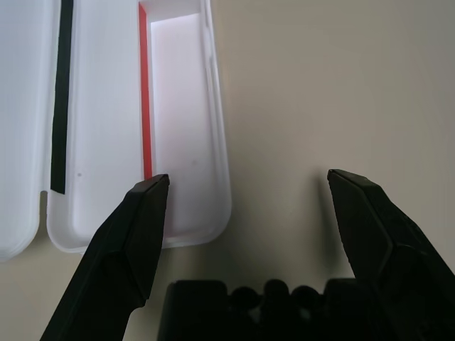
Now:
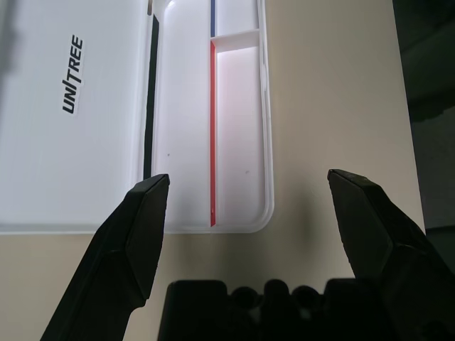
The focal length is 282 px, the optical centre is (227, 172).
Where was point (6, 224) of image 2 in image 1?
out of view
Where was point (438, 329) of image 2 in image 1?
on the gripper
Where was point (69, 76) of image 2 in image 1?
out of view
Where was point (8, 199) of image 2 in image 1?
out of view
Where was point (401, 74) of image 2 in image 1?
out of view
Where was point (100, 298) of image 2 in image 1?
on the gripper
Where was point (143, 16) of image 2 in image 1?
out of view
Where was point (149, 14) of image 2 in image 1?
out of view
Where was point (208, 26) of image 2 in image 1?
out of view
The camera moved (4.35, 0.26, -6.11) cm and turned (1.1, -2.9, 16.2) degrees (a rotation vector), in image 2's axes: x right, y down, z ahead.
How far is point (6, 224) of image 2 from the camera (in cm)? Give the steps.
Same point in image 1: out of view, so can't triangulate
Depth by eye ≈ 13.6 cm
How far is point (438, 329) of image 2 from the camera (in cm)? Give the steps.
Same point in image 1: it moves with the camera, so can't triangulate
Depth by eye ≈ 6.1 cm
